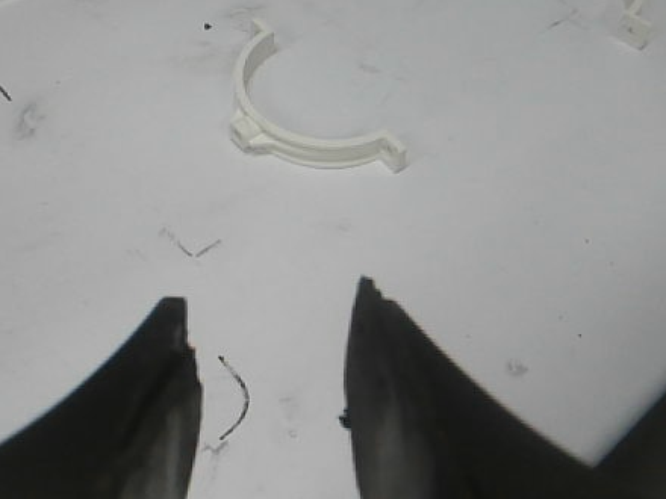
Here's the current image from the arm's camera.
Input: What's the camera's distance to point <628, 103>? Report lengths in cm. Answer in a sentence.
Output: Measured from the camera, point <628, 103> is 50.2 cm away.
Input: Find the depth of point <350, 117>. Report lengths in cm. Answer in a sentence.
Output: Point <350, 117> sits 47.6 cm from the camera.
Input: Please compare point <339, 386> and point <479, 454> and say which is nearer to the camera. Answer in a sentence.
Output: In the comparison between point <339, 386> and point <479, 454>, the closer to the camera is point <479, 454>.
Input: Tell me how far into the scene point <136, 416> sits, measured from the camera. Report lengths in cm. Answer in a sentence.
Output: From where the picture was taken, point <136, 416> is about 8.5 cm away.
Input: So is point <550, 449> further from the camera than 6 cm, would you say? Yes or no?
Output: yes
